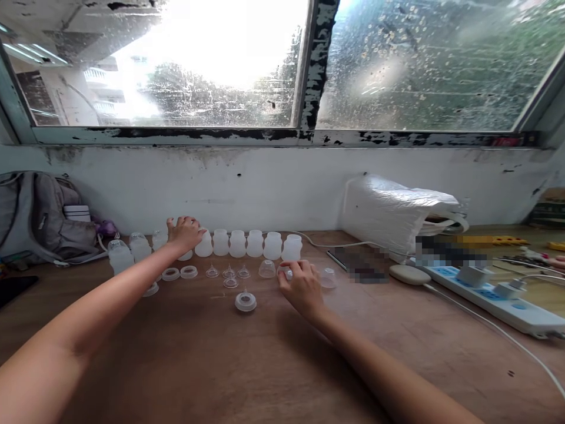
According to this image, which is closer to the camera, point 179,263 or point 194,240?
point 194,240

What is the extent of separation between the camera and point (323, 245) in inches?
27.59

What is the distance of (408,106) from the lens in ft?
2.68

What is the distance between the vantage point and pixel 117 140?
0.49 meters

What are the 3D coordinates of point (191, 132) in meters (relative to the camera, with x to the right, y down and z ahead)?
(-0.289, -0.340, 0.552)

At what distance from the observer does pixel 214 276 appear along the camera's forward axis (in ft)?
1.49

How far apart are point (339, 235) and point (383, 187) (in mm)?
273

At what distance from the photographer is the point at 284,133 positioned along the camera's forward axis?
0.66 meters

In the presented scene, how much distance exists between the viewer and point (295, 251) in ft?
1.79

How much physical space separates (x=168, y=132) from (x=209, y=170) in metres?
0.20

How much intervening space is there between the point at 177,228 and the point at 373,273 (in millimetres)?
517

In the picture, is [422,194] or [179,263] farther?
[422,194]

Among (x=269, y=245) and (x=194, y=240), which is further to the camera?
(x=269, y=245)

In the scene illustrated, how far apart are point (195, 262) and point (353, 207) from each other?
0.58 metres

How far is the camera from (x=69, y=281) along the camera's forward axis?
0.36 metres

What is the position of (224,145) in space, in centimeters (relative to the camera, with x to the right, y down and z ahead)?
(-19.6, -30.1, 60.6)

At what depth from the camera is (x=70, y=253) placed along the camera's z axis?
0.43 m

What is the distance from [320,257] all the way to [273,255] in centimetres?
14.4

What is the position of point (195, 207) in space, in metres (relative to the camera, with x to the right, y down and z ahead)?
(-0.320, -0.020, 0.638)

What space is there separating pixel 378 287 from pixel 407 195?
32.7 cm

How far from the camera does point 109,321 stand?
0.17 meters
